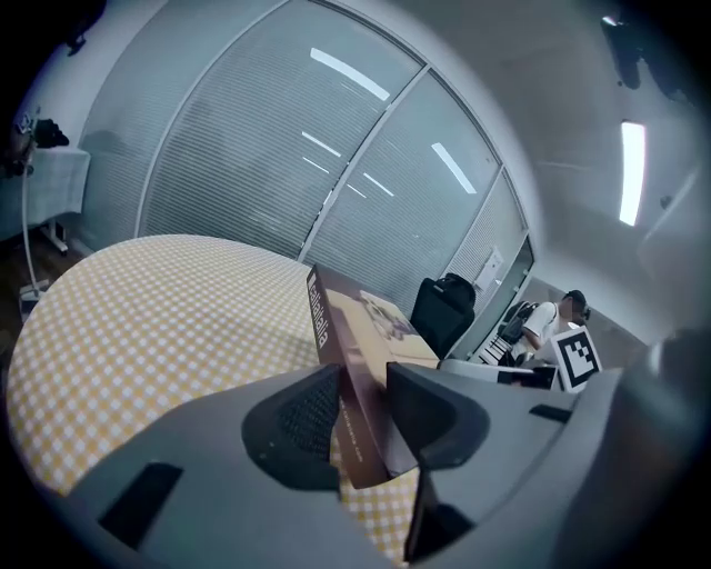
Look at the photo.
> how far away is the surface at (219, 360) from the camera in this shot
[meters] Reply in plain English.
Roughly 0.185 m from the viewpoint.
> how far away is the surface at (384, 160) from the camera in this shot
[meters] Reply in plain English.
Roughly 0.864 m from the viewpoint.
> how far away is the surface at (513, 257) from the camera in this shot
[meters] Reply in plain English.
Roughly 1.693 m from the viewpoint.
